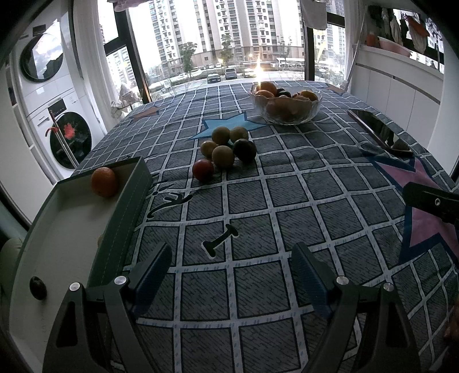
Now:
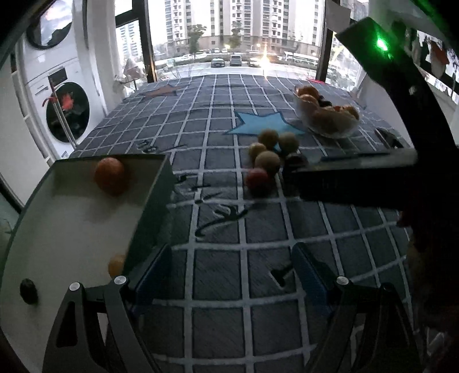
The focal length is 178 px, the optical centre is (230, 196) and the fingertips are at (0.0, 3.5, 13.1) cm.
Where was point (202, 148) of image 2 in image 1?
[167, 154]
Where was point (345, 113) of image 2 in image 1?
[299, 97]
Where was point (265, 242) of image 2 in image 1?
[202, 218]
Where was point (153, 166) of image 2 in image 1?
[131, 168]
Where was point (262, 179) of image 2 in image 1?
[203, 168]
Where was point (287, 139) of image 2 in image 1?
[235, 132]
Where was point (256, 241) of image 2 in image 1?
[194, 218]
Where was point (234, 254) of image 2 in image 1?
[174, 229]
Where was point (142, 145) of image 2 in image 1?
[125, 158]
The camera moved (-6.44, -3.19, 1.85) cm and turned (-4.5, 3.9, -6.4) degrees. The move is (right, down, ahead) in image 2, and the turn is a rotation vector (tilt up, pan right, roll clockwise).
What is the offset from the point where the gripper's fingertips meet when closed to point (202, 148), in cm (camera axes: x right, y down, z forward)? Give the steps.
Same point in image 1: (167, 154)
Lens distortion: too large to triangulate
Depth by eye ≈ 21.2 cm
Right of the camera ≈ -3.5 cm
Down from the camera ≈ -5.9 cm
Offset = (right, down, depth) - fingertips = (-3.5, -5.9, 21.2) - (0.0, 3.5, 13.1) = (-3.5, -9.4, 8.1) cm
Would closing now pinch that exact spot? no
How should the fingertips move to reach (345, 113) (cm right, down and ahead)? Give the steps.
Same point in image 1: (299, 97)
Lens distortion: too large to triangulate
Depth by eye ≈ 20.0 cm
Right of the camera ≈ 16.9 cm
Down from the camera ≈ -12.2 cm
Offset = (right, down, depth) - fingertips = (16.9, -12.2, 20.0) - (0.0, 3.5, 13.1) = (16.9, -15.7, 6.9) cm
Would closing now pinch that exact spot? no
